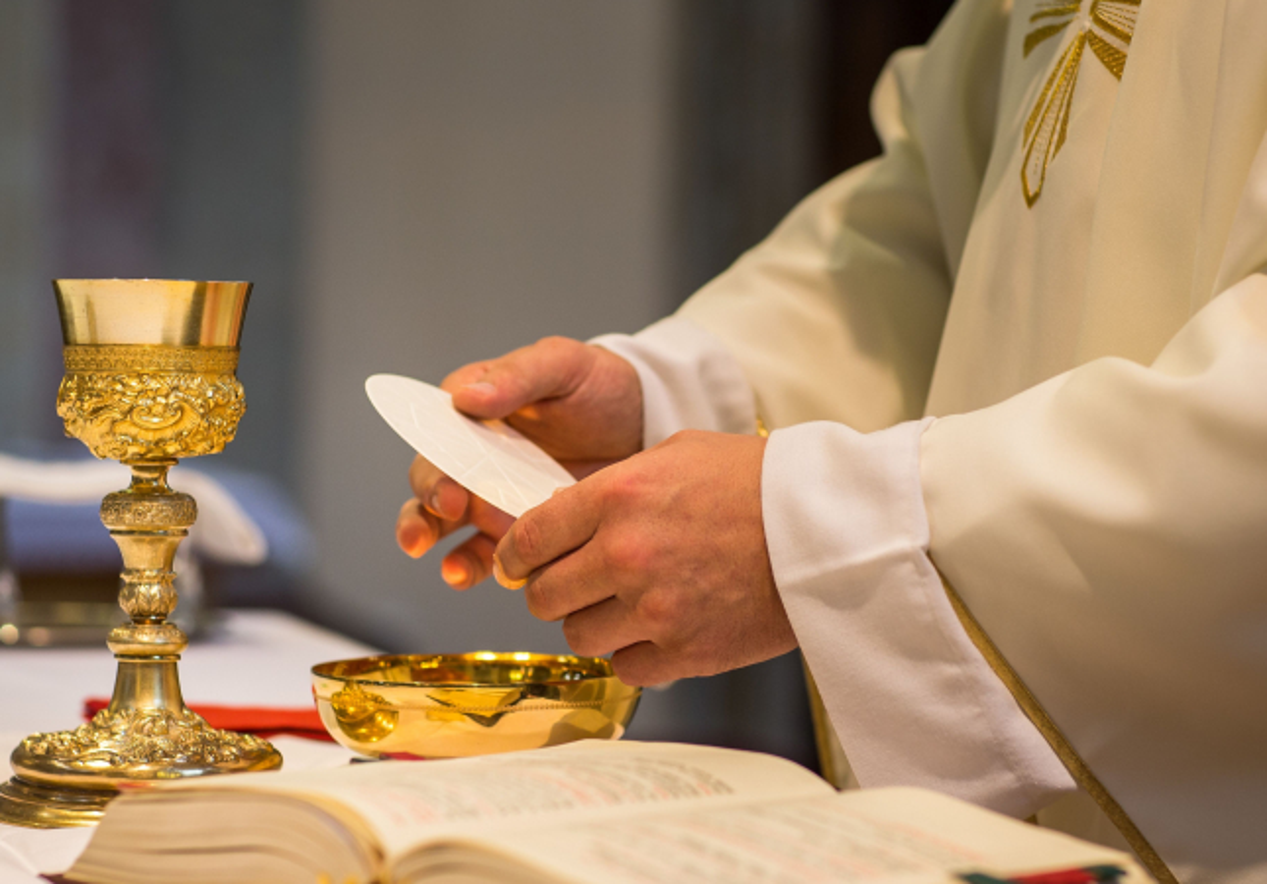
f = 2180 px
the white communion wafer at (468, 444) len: 94 mm
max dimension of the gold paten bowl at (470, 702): 125 mm
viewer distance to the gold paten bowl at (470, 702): 847 mm
